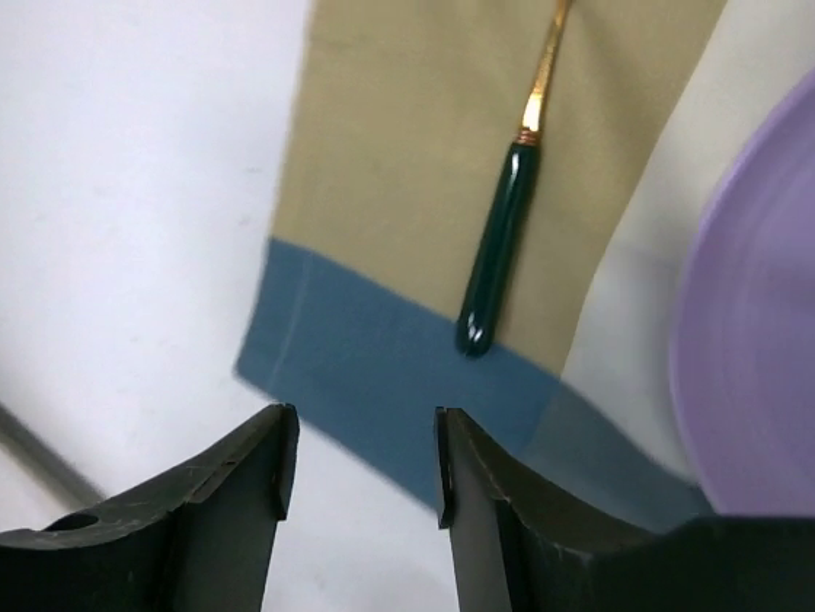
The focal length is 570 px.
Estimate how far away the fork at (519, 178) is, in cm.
20.6
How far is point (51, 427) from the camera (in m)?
0.466
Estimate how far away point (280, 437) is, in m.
0.139
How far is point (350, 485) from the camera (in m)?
0.297
